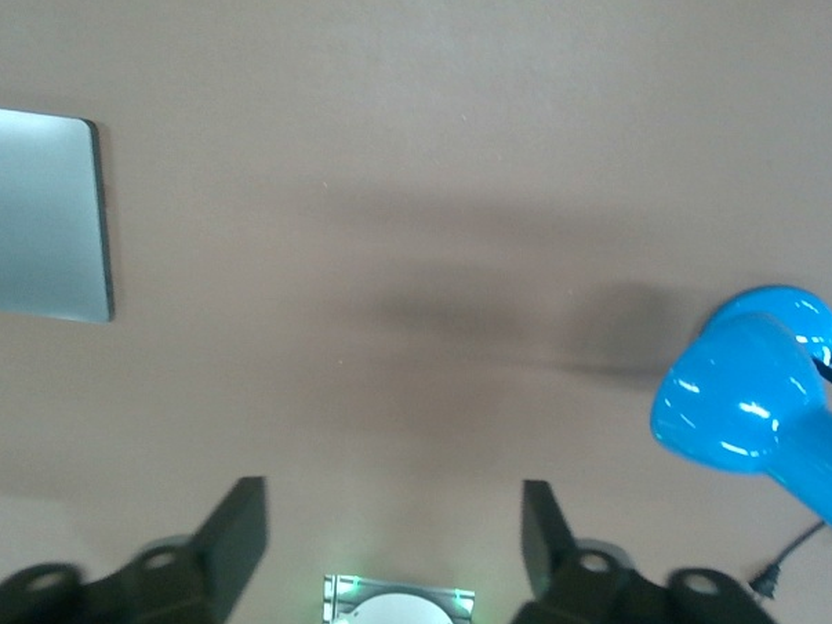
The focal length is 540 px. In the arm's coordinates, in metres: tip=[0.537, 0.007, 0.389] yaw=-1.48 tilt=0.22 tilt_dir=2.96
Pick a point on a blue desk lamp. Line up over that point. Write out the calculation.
Blue desk lamp: pixel (741, 407)
Spot straight below the gripper: (441, 239)
Offset right in the picture ≈ 0.189 m
Offset up in the picture ≈ -0.053 m
Picture right, in the arm's axes = (cos(yaw), sin(yaw)) = (cos(-1.48), sin(-1.48)) = (0.091, -0.996)
Picture up, in the arm's axes = (-sin(yaw), cos(yaw)) = (0.996, 0.091)
Move = offset right × picture right + offset up × picture up = 0.189 × (0.091, -0.996) + (-0.053) × (0.996, 0.091) = (-0.036, -0.193) m
New position = tip + move = (0.537, 0.007) + (-0.036, -0.193) = (0.501, -0.186) m
Length of the move = √((-0.036)² + (-0.193)²) = 0.196 m
Already lined up (within 0.02 m)? 0.196 ≥ 0.02, so no
